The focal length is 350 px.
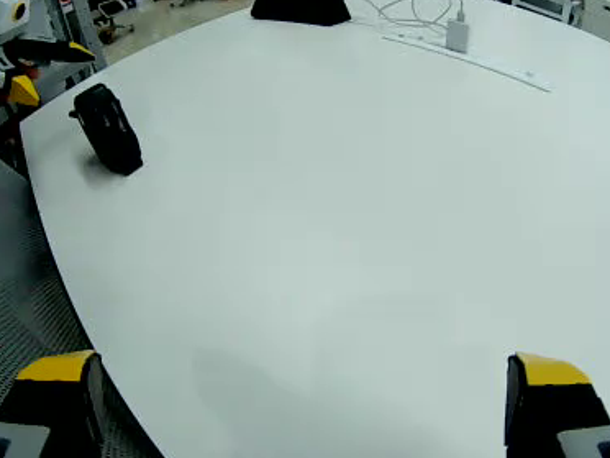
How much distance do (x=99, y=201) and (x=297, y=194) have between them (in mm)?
204

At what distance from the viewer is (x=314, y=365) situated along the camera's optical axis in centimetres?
19.7

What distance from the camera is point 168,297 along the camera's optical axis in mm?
234

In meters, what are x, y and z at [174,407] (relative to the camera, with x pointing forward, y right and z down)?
(0.181, -0.077, 0.110)

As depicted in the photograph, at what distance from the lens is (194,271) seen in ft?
0.813

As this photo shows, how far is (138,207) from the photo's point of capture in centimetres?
29.9

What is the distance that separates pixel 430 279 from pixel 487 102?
0.905ft

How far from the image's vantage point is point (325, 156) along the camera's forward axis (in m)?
0.322

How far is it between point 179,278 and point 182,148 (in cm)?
16.9

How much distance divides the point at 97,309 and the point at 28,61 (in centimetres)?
38.2

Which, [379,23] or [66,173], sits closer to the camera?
[66,173]

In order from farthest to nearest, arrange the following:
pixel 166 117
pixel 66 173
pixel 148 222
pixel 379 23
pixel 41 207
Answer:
pixel 379 23, pixel 166 117, pixel 66 173, pixel 41 207, pixel 148 222

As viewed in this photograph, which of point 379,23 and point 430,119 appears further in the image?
point 379,23

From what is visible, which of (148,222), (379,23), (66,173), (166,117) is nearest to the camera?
(148,222)

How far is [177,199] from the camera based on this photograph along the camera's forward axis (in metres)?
0.301

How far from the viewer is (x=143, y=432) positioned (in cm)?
17.3

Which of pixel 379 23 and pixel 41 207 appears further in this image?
pixel 379 23

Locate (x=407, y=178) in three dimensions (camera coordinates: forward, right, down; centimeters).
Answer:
(29.4, 9.0, -4.3)

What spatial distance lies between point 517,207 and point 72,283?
0.381 m

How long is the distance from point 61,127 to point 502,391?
0.624 metres

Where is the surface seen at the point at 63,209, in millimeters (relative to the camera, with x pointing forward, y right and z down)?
(309, -258, -15)

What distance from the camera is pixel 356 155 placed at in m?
0.319

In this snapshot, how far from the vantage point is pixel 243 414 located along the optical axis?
0.179 metres
